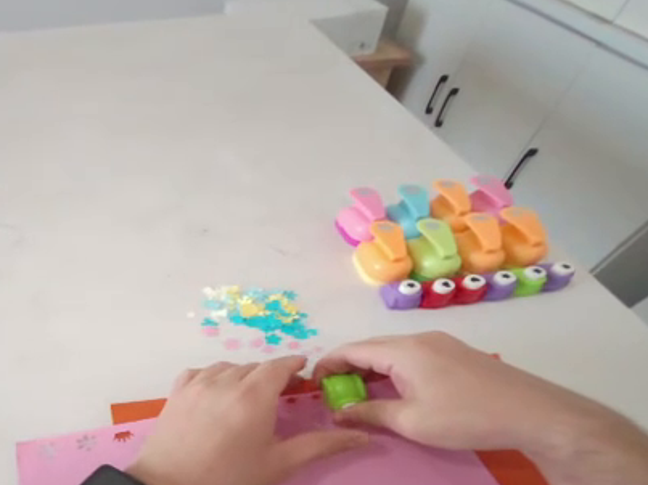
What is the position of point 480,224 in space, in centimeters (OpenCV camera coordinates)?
(12.8, -1.6, 49.4)

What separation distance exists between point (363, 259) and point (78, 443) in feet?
1.032

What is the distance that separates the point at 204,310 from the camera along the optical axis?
408 mm

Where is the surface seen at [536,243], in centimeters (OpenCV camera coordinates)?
(17.5, 0.6, 50.0)

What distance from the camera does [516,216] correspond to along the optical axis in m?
0.502

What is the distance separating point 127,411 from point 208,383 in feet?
0.315

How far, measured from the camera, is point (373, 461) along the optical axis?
322 mm

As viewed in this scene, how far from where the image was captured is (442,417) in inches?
10.56

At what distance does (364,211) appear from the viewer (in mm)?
505

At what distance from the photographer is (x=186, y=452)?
0.232 meters

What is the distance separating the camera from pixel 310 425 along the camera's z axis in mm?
327

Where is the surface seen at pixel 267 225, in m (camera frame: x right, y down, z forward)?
(-0.060, -0.023, 0.525)

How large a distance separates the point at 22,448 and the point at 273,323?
227 millimetres

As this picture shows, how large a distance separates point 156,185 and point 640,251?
5.266 ft

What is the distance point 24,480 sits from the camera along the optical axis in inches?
10.05

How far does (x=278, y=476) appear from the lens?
25.2cm

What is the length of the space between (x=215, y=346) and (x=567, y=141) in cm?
105.1

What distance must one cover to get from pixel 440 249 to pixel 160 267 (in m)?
0.243
